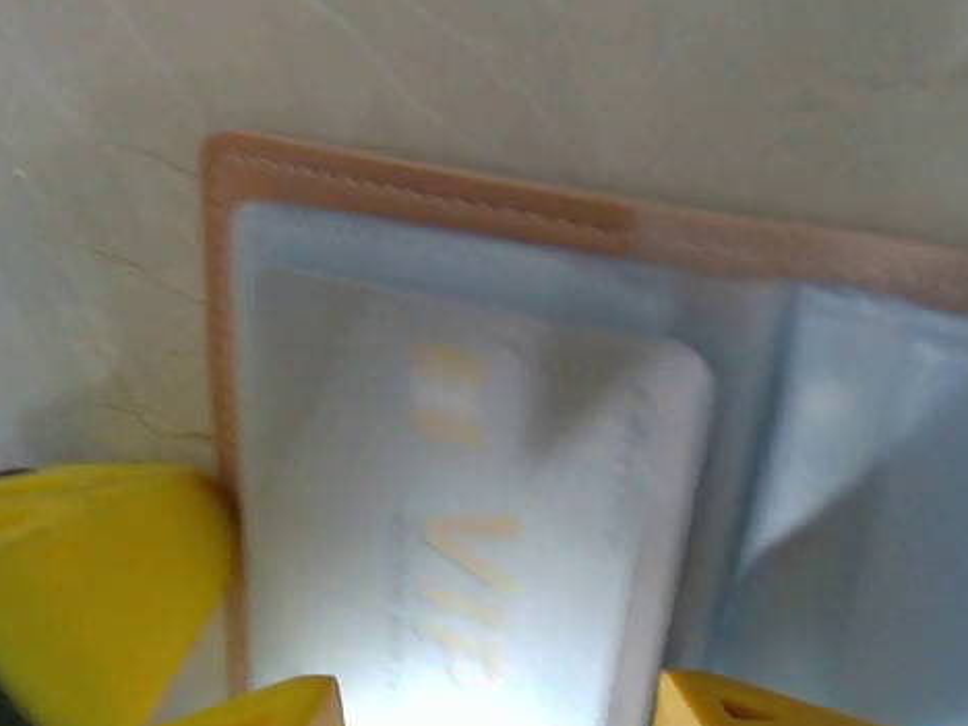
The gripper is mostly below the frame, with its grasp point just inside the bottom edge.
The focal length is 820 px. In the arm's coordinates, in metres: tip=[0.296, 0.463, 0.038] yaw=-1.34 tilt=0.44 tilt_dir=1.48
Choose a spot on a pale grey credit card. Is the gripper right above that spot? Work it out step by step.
Pale grey credit card: pixel (493, 513)
Going straight down, the gripper lands at: (550, 635)
Error right in the picture ≈ -0.007 m
Error up in the picture ≈ 0.017 m
Picture right, in the arm's axes = (cos(yaw), sin(yaw)) = (cos(-1.34), sin(-1.34)) = (0.229, -0.973)
Picture up, in the arm's axes = (-sin(yaw), cos(yaw)) = (0.973, 0.229)
Move = error right · picture right + error up · picture up = -0.007 · (0.229, -0.973) + 0.017 · (0.973, 0.229) = (0.015, 0.011) m
New position = tip + move = (0.296, 0.463) + (0.015, 0.011) = (0.311, 0.474) m
Distance to move = √(0.015² + 0.011²) = 0.019 m
Lined up (within 0.02 m)? 0.019 < 0.02, so yes
